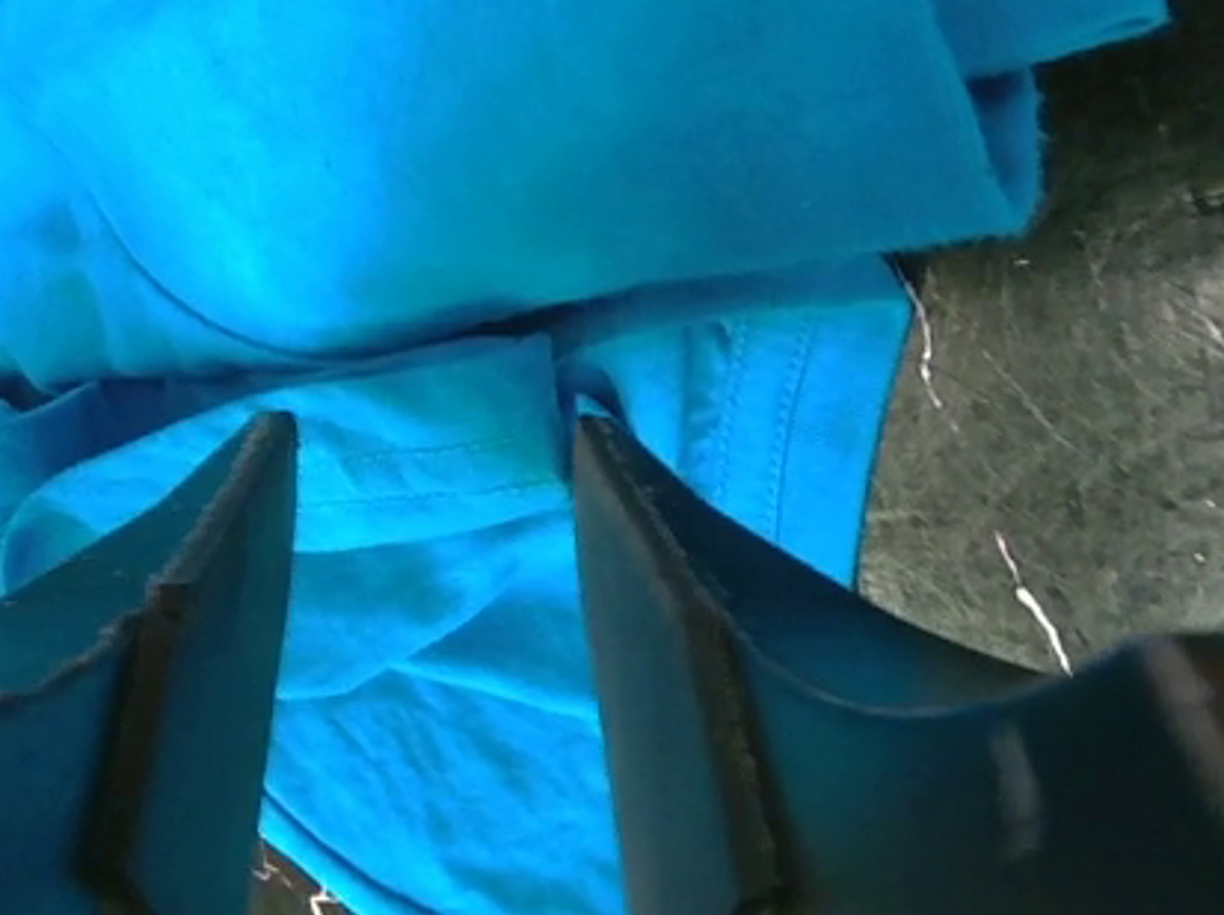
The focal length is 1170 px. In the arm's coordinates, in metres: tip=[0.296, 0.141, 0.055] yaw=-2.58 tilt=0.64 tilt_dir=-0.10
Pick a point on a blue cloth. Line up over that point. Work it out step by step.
Blue cloth: pixel (529, 90)
Going straight down, the gripper lands at: (463, 406)
Gap right in the picture ≈ 0.013 m
Gap up in the picture ≈ 0.049 m
Picture right, in the arm's axes = (cos(yaw), sin(yaw)) = (cos(-2.58), sin(-2.58)) = (-0.846, -0.533)
Picture up, in the arm's axes = (-sin(yaw), cos(yaw)) = (0.533, -0.846)
Move = gap right * picture right + gap up * picture up = 0.013 * (-0.846, -0.533) + 0.049 * (0.533, -0.846) = (0.015, -0.048) m
New position = tip + move = (0.296, 0.141) + (0.015, -0.048) = (0.311, 0.093) m
Distance to move = sqrt(0.015^2 + (-0.048)^2) = 0.050 m
Already lined up (within 0.02 m)? 0.050 >= 0.02, so no
